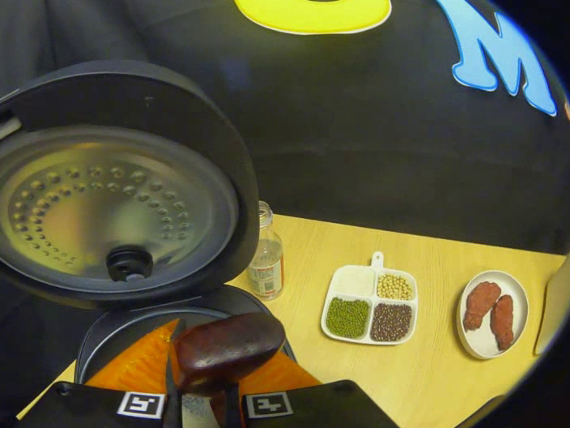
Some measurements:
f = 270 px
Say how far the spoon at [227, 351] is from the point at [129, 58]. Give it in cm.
63.3
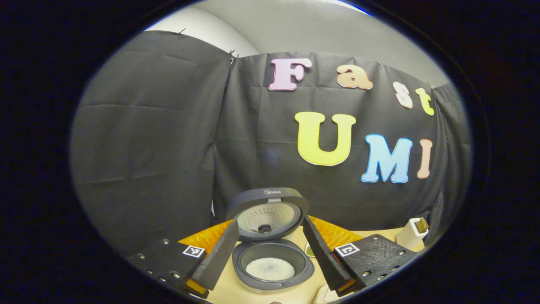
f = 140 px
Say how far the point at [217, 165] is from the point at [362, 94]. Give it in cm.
112.2
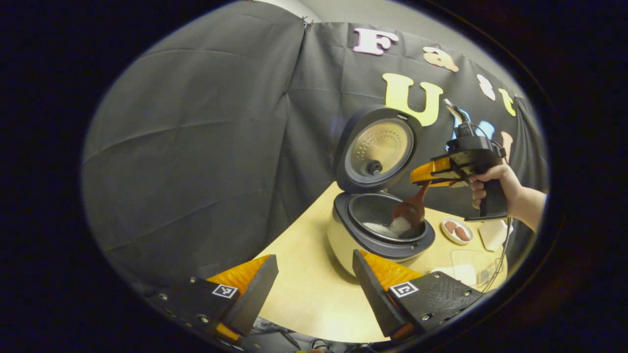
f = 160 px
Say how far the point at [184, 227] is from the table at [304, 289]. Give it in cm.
58.5
